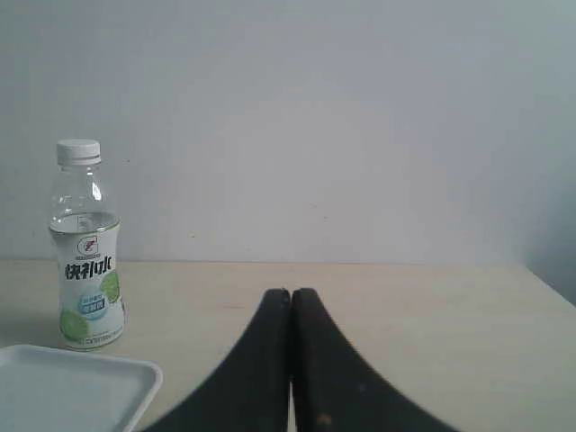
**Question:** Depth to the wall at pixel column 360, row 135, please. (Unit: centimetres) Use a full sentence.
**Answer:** In this image, the depth of the wall at pixel column 360, row 135 is roughly 66.7 centimeters.

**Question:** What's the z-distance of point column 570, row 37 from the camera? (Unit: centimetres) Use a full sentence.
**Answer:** Along the camera's viewing axis, point column 570, row 37 is 62.3 centimeters out.

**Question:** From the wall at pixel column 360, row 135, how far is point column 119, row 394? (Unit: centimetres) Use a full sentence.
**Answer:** The estimated distance from point column 119, row 394 to the wall at pixel column 360, row 135 is 45.9 centimeters.

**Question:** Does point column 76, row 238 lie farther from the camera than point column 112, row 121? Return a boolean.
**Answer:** False

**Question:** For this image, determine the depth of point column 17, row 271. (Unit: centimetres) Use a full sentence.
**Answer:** The camera sees point column 17, row 271 at a depth of 68.5 centimeters.

